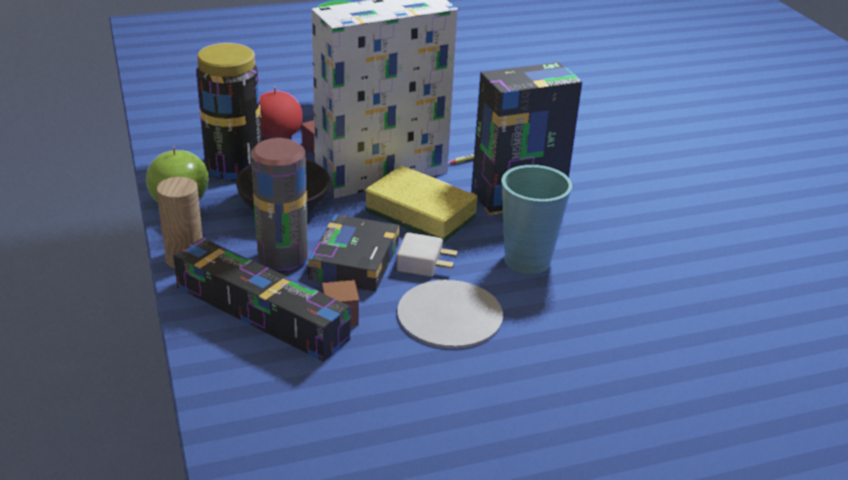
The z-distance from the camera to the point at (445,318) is 97 cm.
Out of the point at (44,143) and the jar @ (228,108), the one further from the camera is the point at (44,143).
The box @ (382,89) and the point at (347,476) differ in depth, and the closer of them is the point at (347,476).
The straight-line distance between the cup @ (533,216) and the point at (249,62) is 37 cm.
